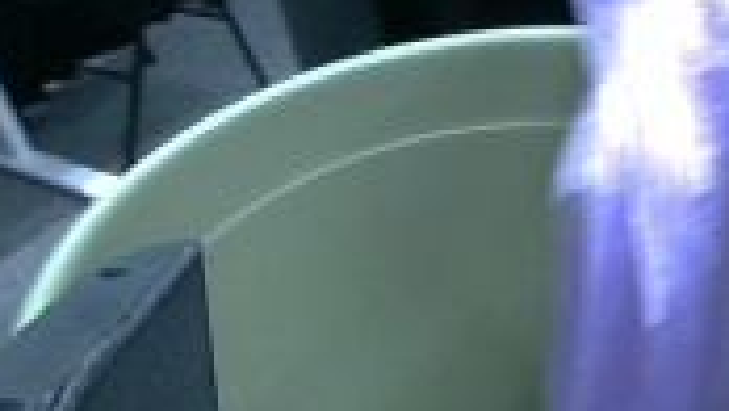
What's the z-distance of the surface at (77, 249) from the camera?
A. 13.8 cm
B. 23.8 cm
B. 23.8 cm
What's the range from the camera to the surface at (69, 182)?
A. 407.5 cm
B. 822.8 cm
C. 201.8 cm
C. 201.8 cm
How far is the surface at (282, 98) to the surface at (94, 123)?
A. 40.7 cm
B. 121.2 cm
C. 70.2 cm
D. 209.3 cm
D. 209.3 cm
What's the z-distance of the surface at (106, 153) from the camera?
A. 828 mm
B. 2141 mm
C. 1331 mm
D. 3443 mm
B. 2141 mm
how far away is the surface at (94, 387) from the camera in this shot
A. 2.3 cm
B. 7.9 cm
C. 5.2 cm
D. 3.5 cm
B. 7.9 cm
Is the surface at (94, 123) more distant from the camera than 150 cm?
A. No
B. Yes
B. Yes
